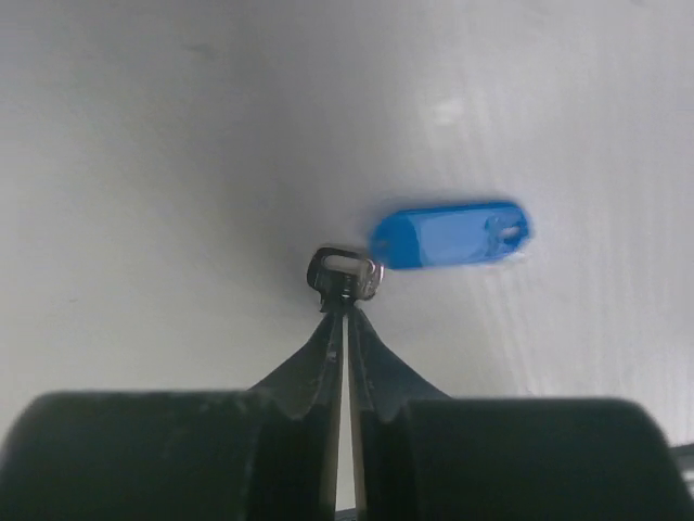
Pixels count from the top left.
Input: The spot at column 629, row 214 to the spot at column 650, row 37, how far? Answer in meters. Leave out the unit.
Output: 0.051
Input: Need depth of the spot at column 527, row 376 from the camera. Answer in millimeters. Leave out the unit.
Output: 181
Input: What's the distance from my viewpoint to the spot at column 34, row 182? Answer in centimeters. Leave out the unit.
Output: 11.7
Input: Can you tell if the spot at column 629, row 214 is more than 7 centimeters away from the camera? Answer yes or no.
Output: Yes
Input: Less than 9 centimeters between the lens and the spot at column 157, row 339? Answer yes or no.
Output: No
